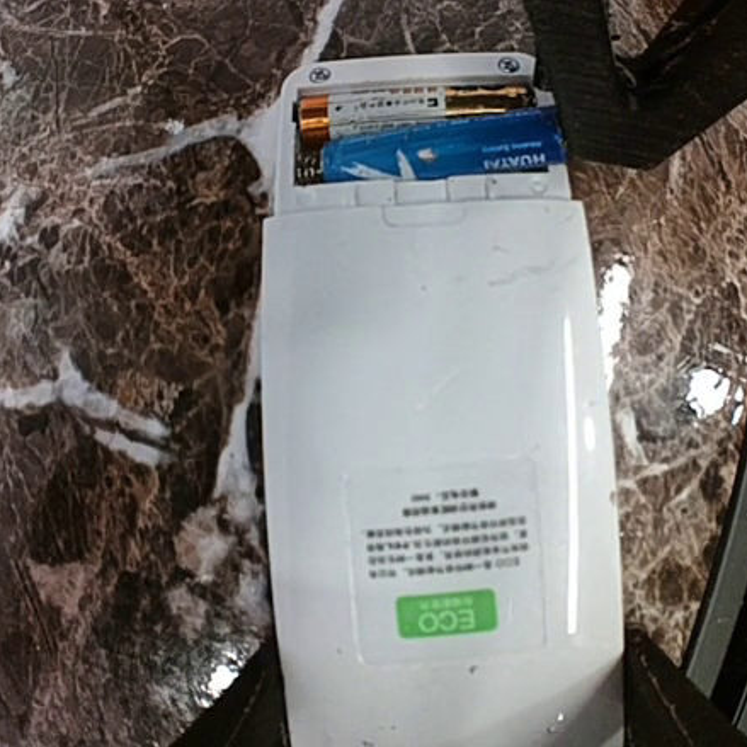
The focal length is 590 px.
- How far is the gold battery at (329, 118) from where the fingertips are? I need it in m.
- 0.100 m
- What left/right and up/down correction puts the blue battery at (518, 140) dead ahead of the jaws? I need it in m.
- right by 0.010 m and up by 0.082 m
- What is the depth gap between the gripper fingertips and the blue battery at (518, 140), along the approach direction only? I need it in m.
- 0.039 m
